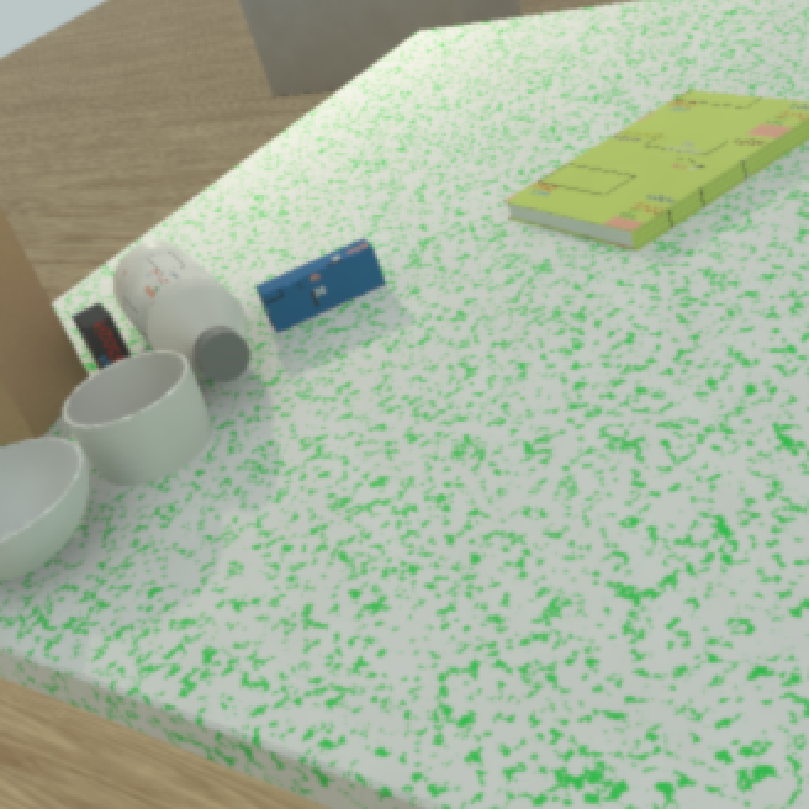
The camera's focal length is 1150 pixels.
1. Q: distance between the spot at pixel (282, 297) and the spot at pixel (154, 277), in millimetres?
80
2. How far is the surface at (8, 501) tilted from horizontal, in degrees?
46
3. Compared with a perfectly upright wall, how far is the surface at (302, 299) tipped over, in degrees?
0
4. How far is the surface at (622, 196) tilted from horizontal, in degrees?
0
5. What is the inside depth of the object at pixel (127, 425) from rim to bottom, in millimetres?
35
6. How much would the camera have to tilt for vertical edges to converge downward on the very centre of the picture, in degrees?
60
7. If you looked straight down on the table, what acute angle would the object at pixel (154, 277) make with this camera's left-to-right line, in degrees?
63
